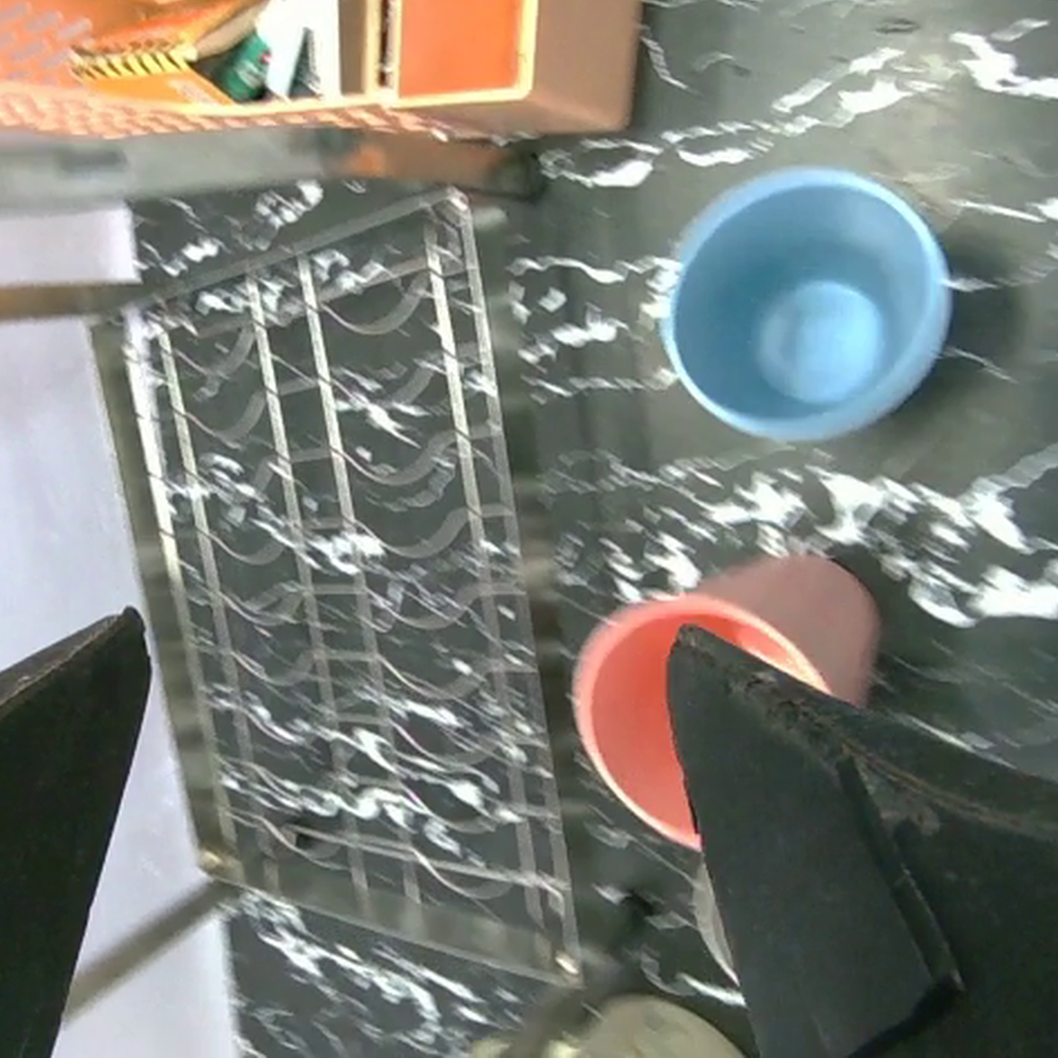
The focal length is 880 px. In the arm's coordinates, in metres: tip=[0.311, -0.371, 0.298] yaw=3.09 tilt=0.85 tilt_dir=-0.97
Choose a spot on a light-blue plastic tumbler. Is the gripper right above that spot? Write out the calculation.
Light-blue plastic tumbler: at (810, 317)
Where the gripper would land: (793, 448)
Error right in the image ~ 0.004 m
Error up in the image ~ 0.055 m
Image right, in the arm's axes = (cos(yaw), sin(yaw)) = (cos(3.09), sin(3.09)) = (-0.999, 0.052)
Image up, in the arm's axes = (-sin(yaw), cos(yaw)) = (-0.052, -0.999)
Move = error right * image right + error up * image up = 0.004 * (-0.999, 0.052) + 0.055 * (-0.052, -0.999) = (-0.007, -0.055) m
New position = tip + move = (0.311, -0.371) + (-0.007, -0.055) = (0.304, -0.426) m
Distance to move = sqrt((-0.007)**2 + (-0.055)**2) = 0.055 m
Lined up (within 0.02 m)? 0.055 >= 0.02, so no
